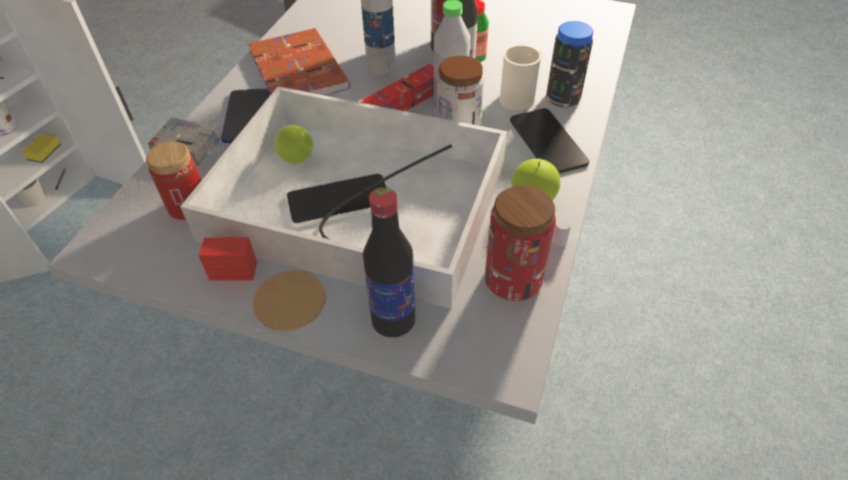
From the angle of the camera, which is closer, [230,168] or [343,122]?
[230,168]

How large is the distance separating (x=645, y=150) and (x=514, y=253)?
177.1 cm

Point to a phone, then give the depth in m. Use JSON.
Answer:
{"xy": [549, 140], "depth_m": 1.074}

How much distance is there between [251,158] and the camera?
1.03m

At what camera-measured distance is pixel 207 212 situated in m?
0.88

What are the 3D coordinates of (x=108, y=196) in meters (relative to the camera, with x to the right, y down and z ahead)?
(-1.121, -0.155, 2.232)

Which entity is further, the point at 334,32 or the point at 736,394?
the point at 736,394

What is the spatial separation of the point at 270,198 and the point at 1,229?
130.4 cm

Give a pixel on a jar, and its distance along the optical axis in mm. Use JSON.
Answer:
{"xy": [519, 242], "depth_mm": 767}

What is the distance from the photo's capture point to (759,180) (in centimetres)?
224.9

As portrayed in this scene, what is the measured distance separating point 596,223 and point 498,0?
955mm

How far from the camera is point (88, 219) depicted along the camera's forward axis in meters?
2.16

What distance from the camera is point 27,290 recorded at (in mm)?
1960

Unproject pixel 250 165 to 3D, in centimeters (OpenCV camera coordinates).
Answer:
(-28.5, -12.2, 103.0)

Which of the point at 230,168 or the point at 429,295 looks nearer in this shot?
the point at 429,295

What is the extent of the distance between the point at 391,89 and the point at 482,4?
0.25 metres

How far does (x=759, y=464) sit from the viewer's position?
61.99 inches

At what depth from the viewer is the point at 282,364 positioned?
177.7 centimetres

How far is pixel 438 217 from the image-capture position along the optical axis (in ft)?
3.17
